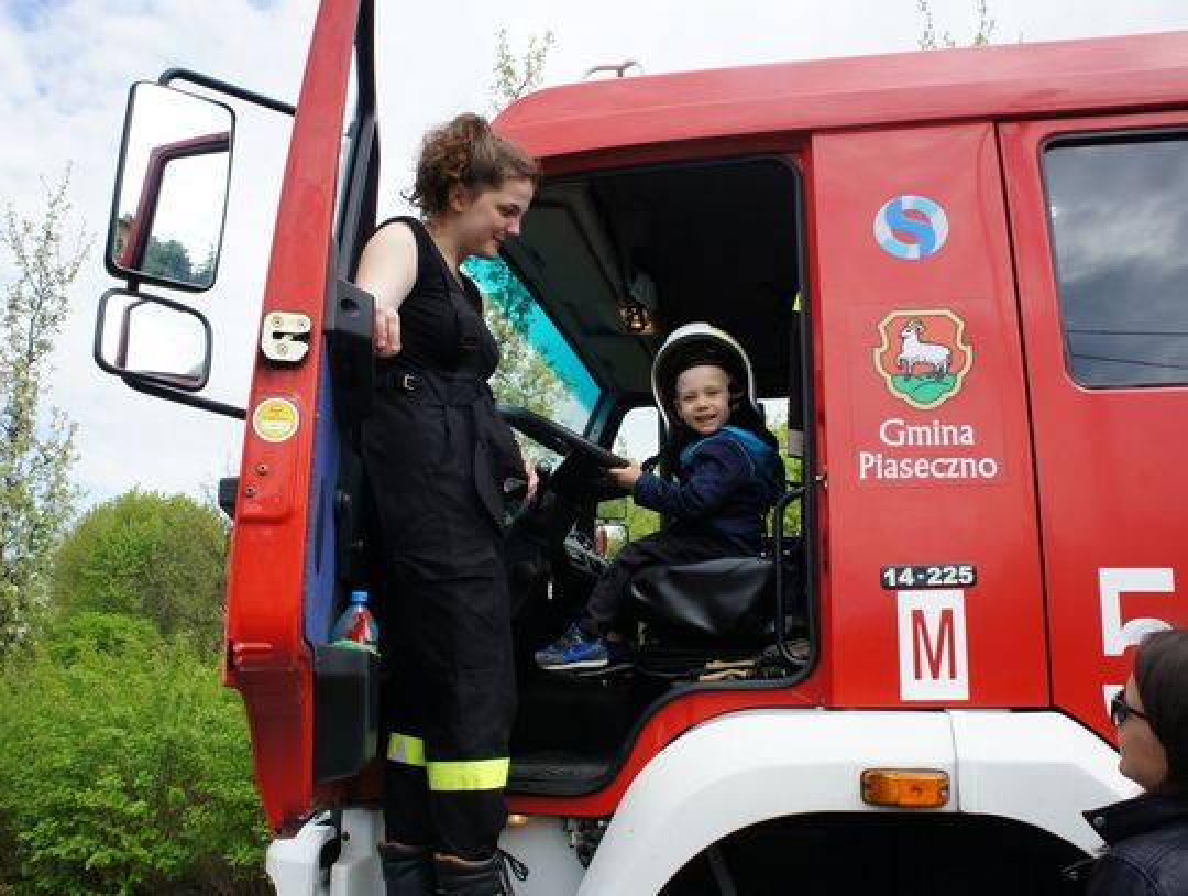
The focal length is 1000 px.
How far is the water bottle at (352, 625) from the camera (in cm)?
193.3
